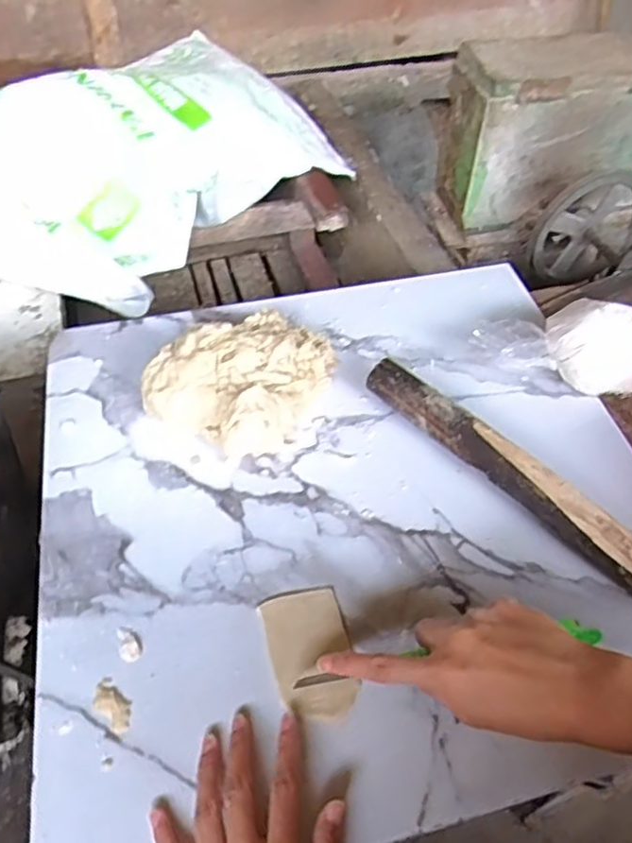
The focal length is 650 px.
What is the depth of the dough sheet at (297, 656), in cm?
44.8
